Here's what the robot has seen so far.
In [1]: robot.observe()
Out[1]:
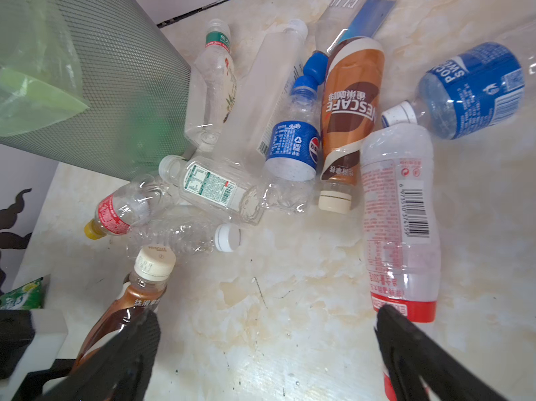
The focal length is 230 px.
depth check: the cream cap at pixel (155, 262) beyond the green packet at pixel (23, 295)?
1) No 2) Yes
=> 1
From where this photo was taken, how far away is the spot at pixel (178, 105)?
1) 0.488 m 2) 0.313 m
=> 2
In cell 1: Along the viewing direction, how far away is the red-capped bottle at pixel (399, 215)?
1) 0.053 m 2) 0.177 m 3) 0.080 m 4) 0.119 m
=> 2
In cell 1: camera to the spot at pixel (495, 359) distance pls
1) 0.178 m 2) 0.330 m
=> 1
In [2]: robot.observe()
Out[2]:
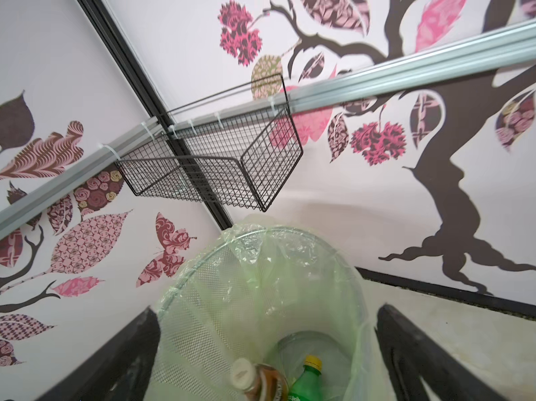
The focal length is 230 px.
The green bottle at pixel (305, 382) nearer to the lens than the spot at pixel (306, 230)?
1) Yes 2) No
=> 2
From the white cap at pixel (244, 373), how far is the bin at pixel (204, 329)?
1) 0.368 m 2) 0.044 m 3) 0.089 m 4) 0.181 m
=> 3
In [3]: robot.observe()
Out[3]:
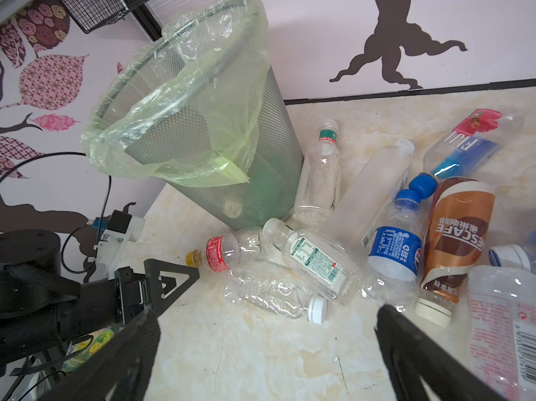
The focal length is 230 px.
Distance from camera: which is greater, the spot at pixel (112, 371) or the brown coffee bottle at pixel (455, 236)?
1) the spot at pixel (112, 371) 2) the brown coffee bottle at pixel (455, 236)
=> 2
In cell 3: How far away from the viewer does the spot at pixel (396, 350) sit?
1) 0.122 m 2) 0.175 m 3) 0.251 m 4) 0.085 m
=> 4
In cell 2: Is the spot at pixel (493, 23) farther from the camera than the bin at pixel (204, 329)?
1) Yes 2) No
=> 2
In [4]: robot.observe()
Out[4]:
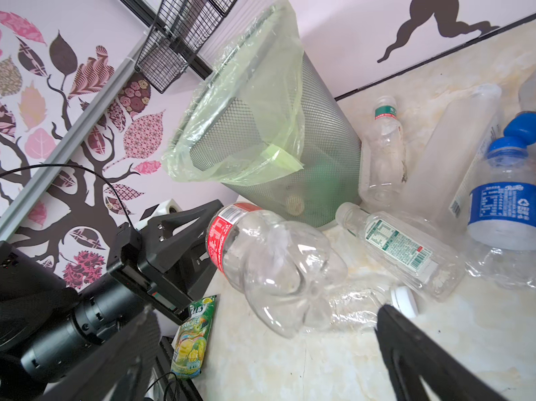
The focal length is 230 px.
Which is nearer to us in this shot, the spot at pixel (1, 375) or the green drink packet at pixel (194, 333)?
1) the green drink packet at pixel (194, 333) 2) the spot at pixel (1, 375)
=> 2
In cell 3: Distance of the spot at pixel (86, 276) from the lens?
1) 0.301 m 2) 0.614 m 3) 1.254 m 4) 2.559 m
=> 2
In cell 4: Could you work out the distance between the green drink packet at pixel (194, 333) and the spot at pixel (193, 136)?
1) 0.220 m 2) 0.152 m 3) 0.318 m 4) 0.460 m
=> 4
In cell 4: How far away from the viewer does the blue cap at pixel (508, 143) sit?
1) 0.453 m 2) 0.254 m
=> 2
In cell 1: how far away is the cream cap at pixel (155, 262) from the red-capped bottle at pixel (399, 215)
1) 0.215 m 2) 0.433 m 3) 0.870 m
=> 1
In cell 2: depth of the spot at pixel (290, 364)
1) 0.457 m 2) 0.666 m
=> 1
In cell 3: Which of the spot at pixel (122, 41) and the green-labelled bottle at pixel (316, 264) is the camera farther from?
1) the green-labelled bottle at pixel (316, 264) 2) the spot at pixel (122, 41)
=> 2
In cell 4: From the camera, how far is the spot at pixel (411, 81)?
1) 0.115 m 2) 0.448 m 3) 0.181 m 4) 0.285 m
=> 2
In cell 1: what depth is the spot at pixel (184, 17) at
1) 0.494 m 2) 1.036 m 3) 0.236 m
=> 1
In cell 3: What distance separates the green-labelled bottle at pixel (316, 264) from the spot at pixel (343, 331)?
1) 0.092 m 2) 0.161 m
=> 1
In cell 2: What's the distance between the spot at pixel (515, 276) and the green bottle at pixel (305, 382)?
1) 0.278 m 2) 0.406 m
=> 2
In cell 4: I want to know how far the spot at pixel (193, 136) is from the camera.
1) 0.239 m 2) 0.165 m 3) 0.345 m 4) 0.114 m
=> 1
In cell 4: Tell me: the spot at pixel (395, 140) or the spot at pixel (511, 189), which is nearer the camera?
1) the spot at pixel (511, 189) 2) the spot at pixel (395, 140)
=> 1
